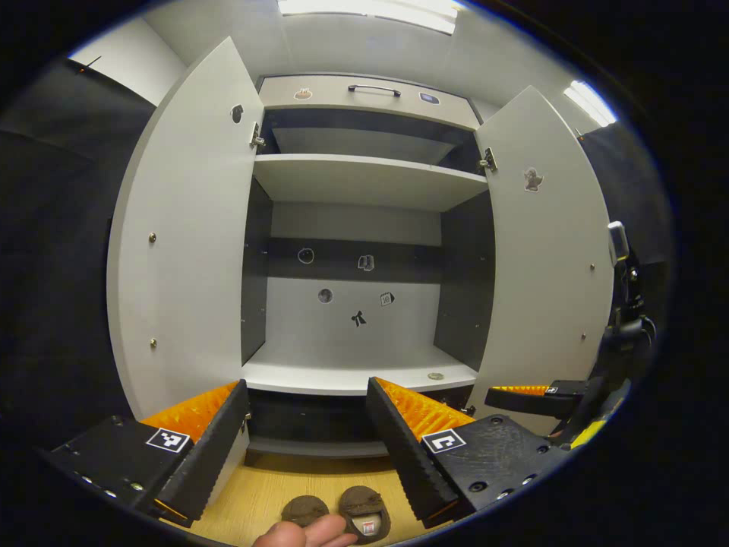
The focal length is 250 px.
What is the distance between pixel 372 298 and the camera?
66.0 centimetres

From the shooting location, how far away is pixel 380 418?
0.376 ft

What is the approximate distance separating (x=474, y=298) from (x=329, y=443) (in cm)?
48.4

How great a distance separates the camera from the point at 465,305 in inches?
21.56

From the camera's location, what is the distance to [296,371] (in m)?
0.43

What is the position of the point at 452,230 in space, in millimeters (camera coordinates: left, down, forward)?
(-247, -132, 634)

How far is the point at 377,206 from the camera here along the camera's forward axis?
658 millimetres

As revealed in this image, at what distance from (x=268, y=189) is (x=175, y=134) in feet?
1.31

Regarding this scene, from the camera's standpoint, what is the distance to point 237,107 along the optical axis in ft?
0.81

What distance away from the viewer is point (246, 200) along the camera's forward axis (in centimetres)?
36.3

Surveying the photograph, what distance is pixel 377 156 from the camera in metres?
0.62

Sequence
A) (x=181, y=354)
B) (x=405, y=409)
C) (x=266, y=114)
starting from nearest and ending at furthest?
(x=405, y=409) → (x=181, y=354) → (x=266, y=114)

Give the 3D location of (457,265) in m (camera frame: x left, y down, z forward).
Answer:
(-0.245, -0.024, 0.602)

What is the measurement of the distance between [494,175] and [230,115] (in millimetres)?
476

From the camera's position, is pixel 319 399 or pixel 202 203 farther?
pixel 319 399

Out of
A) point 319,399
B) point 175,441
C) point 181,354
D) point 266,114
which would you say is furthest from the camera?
point 319,399

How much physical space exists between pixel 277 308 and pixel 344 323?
0.614 feet

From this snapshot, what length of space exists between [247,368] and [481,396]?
472mm

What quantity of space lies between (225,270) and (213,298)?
5.8 cm

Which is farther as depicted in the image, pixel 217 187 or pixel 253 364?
pixel 253 364

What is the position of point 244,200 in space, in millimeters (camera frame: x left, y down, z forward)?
(194, -141, 349)

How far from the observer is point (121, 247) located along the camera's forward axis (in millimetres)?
96

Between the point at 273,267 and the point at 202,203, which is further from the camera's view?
the point at 273,267
